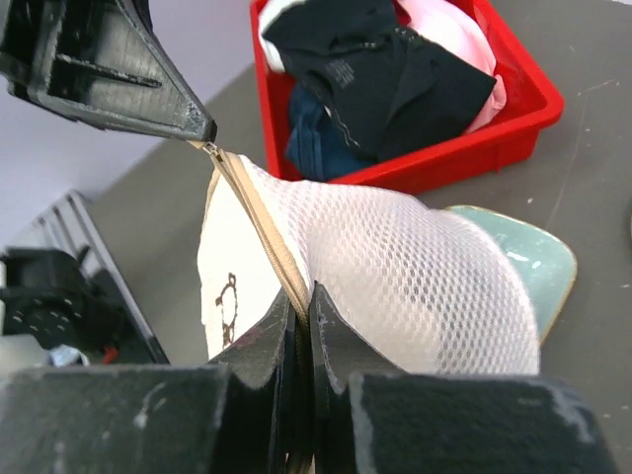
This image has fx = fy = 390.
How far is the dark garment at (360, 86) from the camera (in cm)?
40.0
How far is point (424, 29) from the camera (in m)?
0.44
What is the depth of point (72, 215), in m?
0.64
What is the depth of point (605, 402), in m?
0.30
